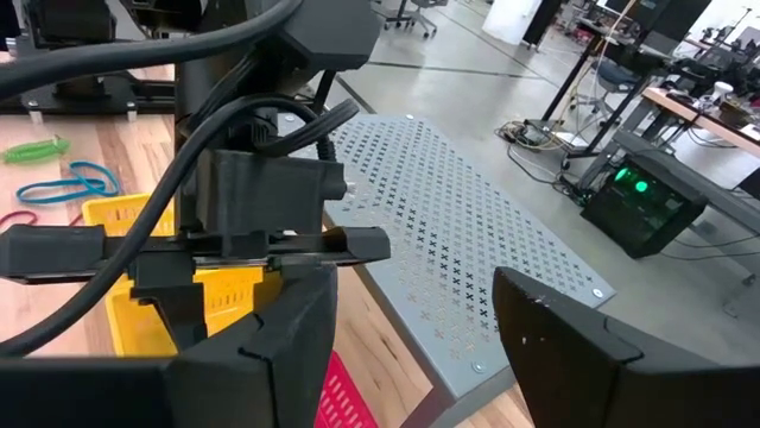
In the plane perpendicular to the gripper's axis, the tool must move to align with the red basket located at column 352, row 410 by 3.4 cm to the left and 20.5 cm down.
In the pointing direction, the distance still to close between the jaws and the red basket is 14.3 cm.
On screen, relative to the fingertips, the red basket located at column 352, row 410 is lower.
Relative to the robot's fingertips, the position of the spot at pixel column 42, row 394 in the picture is lower.
